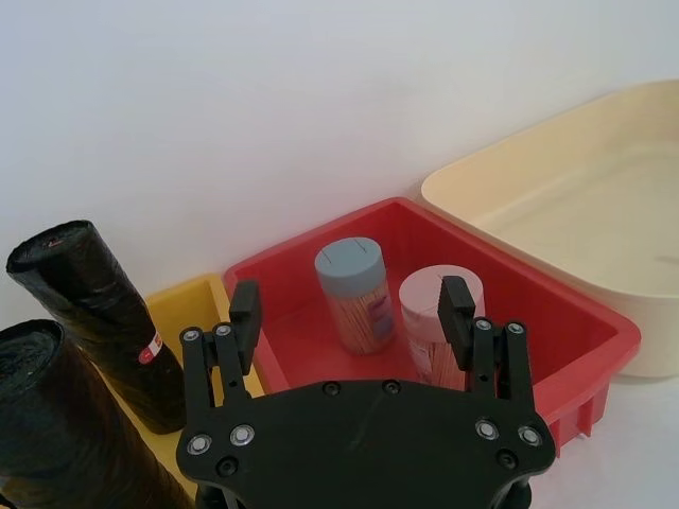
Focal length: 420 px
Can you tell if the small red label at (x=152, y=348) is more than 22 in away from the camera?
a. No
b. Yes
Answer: a. No
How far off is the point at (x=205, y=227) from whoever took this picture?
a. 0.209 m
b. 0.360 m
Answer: b. 0.360 m
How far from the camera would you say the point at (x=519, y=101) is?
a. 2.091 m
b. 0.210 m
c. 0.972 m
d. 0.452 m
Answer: d. 0.452 m
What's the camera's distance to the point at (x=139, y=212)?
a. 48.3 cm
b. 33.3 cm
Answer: b. 33.3 cm
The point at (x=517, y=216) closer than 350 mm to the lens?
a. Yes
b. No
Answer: b. No
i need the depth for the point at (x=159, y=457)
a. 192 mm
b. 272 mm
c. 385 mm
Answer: b. 272 mm
